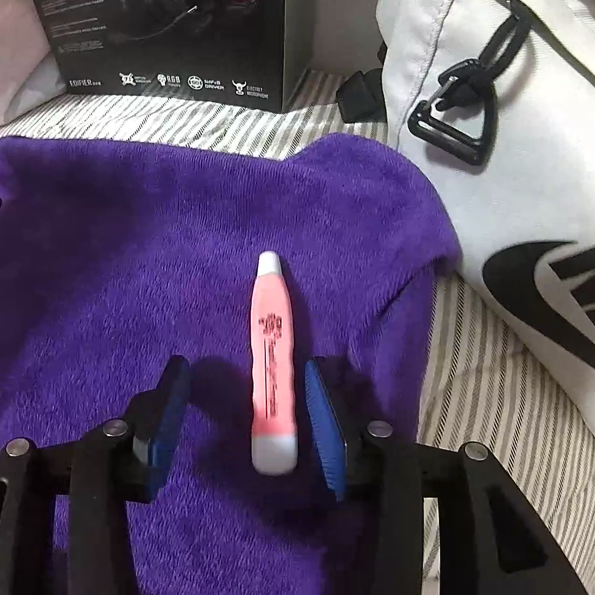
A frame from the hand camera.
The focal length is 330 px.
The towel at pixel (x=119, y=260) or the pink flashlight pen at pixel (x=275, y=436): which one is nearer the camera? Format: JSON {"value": "pink flashlight pen"}
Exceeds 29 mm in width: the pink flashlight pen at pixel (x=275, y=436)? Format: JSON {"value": false}
